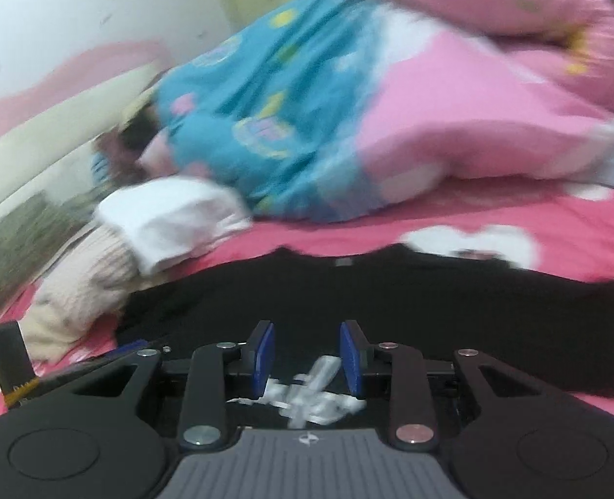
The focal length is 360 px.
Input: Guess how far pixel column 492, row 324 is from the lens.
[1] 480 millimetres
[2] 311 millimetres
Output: [2]
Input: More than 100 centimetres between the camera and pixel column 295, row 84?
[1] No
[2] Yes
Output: [1]
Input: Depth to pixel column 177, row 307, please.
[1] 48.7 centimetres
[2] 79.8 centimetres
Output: [1]
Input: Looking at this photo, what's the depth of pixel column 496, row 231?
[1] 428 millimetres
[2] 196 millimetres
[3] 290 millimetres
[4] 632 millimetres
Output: [1]
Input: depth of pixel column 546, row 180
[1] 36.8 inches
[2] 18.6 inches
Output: [2]
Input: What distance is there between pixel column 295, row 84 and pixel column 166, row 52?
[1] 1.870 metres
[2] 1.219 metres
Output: [2]
